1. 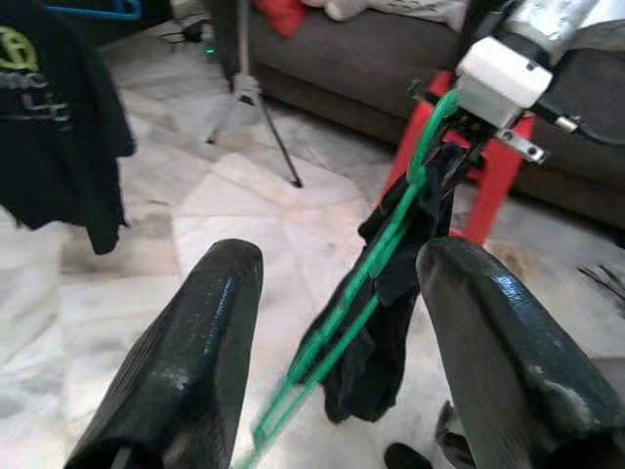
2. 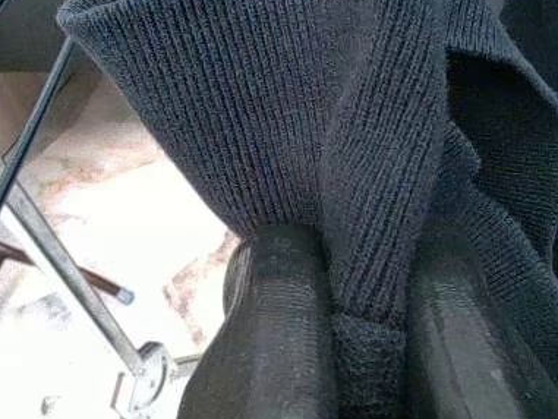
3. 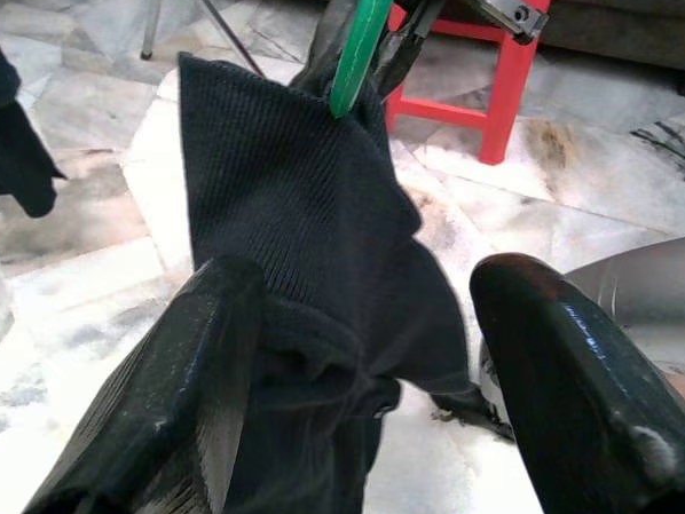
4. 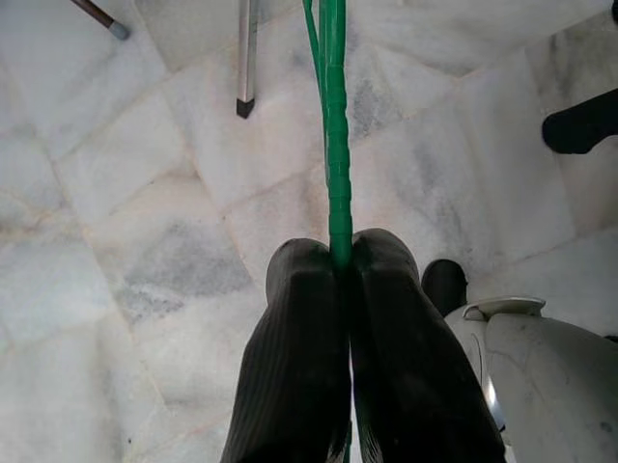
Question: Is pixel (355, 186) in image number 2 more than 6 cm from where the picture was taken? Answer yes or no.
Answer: Yes.

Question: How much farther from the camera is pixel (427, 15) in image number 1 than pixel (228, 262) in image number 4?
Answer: 54.4 cm.

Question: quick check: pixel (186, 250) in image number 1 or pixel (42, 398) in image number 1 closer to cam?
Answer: Pixel (42, 398) in image number 1.

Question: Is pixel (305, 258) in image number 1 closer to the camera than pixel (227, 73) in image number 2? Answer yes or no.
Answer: No.

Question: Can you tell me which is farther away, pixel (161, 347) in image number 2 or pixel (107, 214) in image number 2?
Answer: Pixel (107, 214) in image number 2.

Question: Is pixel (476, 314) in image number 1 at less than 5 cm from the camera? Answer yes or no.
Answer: No.

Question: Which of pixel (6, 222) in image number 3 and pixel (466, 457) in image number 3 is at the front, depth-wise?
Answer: Pixel (466, 457) in image number 3.

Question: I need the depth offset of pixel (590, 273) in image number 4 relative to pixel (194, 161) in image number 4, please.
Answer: -10.1 cm.

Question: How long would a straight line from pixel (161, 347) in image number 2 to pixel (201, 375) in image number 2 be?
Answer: 59.0 cm.

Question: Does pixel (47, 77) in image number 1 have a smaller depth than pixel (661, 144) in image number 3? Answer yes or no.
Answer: Yes.

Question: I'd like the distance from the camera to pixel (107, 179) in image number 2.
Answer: 128.7 cm.

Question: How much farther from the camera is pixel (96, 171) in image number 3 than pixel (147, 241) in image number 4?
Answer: 39.5 cm.

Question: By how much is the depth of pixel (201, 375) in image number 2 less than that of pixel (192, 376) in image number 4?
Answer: 61.7 cm.

